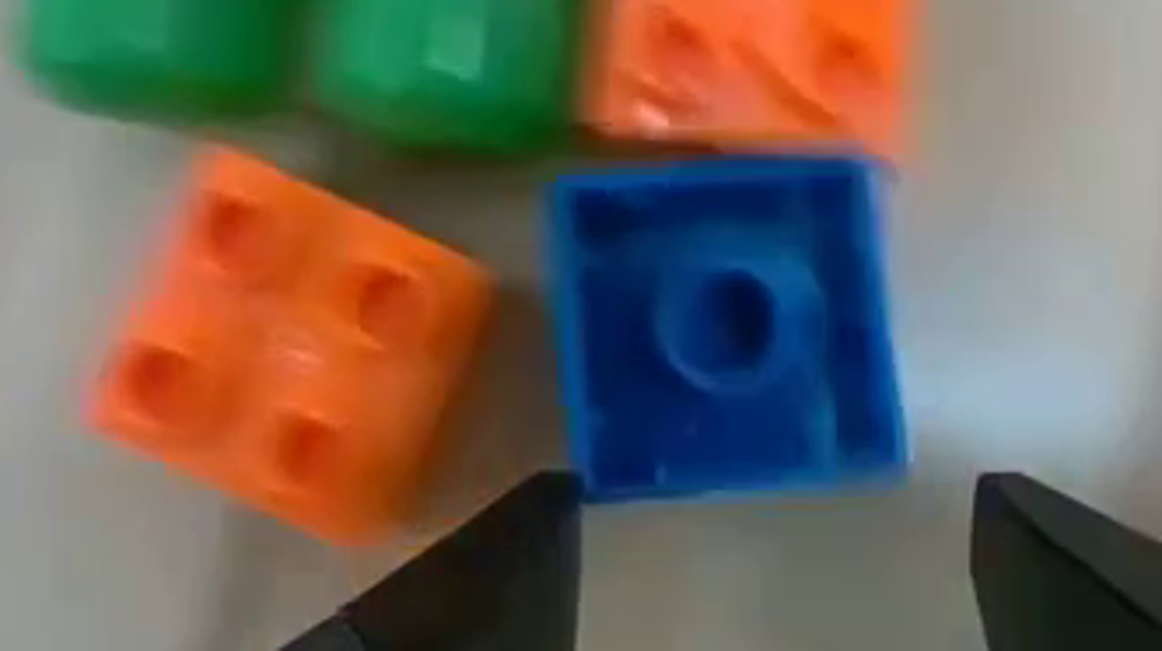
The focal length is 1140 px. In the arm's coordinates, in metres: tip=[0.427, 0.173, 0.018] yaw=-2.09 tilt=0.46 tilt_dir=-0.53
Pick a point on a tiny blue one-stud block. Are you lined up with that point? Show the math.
Tiny blue one-stud block: pixel (719, 278)
Spot straight below the gripper: (783, 515)
Error right in the picture: about -0.006 m
Error up in the picture: about 0.023 m
Picture right, in the arm's axes = (cos(yaw), sin(yaw)) = (cos(-2.09), sin(-2.09)) = (-0.496, -0.868)
Picture up, in the arm's axes = (-sin(yaw), cos(yaw)) = (0.868, -0.496)
Move = error right * picture right + error up * picture up = -0.006 * (-0.496, -0.868) + 0.023 * (0.868, -0.496) = (0.023, -0.006) m
Goal = tip + move = (0.427, 0.173) + (0.023, -0.006) = (0.450, 0.167) m
Distance to move = sqrt(0.023^2 + (-0.006)^2) = 0.024 m
Lined up (within 0.02 m)? 0.024 >= 0.02, so no
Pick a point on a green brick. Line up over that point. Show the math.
Green brick: pixel (446, 5)
Spot straight below the gripper: (783, 515)
Error right in the picture: about -0.032 m
Error up in the picture: about 0.048 m
Picture right, in the arm's axes = (cos(yaw), sin(yaw)) = (cos(-2.09), sin(-2.09)) = (-0.496, -0.868)
Picture up, in the arm's axes = (-sin(yaw), cos(yaw)) = (0.868, -0.496)
Move = error right * picture right + error up * picture up = -0.032 * (-0.496, -0.868) + 0.048 * (0.868, -0.496) = (0.058, 0.004) m
Goal = tip + move = (0.427, 0.173) + (0.058, 0.004) = (0.485, 0.177) m
Distance to move = sqrt(0.058^2 + 0.004^2) = 0.058 m
Lined up before moving (within 0.02 m)? 0.058 >= 0.02, so no
